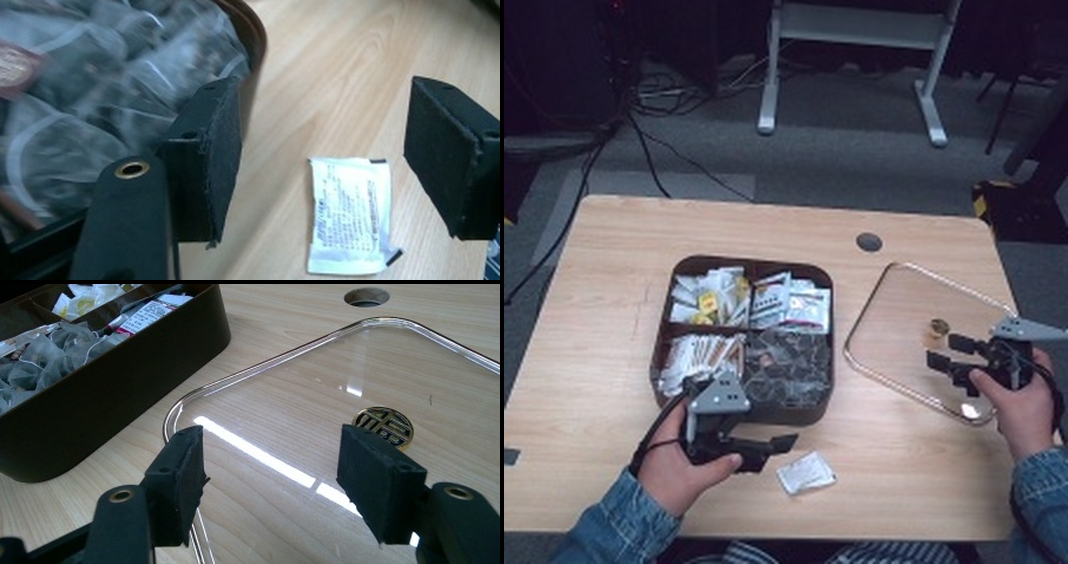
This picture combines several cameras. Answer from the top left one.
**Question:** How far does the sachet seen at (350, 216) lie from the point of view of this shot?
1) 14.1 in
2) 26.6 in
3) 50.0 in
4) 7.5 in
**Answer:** 4

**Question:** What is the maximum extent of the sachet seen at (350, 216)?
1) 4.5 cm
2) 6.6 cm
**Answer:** 2

